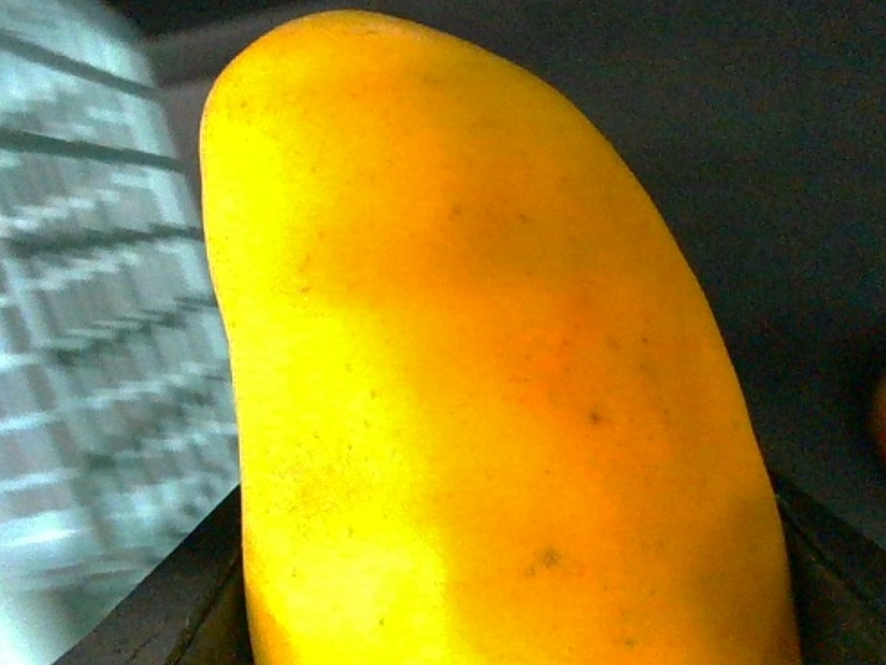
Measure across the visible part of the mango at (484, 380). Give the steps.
Actual span ~ 5.2 cm
Edges: (235, 408), (726, 353)
Span in pixels = sqrt((726 - 235)**2 + (408 - 353)**2) = 494 px
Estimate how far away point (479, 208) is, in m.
0.067
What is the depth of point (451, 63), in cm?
7.5
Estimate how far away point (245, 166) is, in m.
0.072
